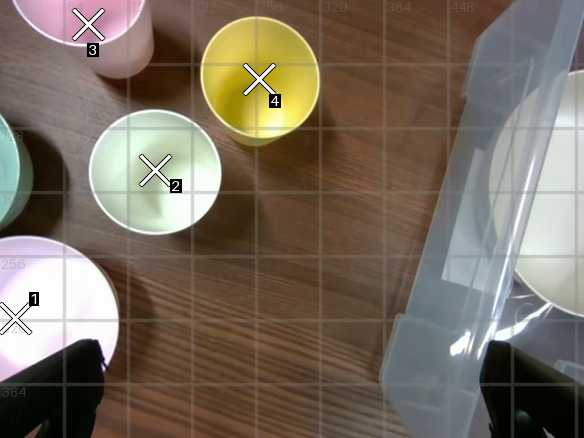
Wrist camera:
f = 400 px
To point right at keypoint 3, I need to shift 0.165 m left and 0.074 m up.
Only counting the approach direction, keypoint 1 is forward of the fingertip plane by 0.167 m.
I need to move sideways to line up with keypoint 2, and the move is 0.112 m left.
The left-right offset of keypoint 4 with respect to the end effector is 0.029 m left.
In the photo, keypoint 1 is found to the left of the gripper.
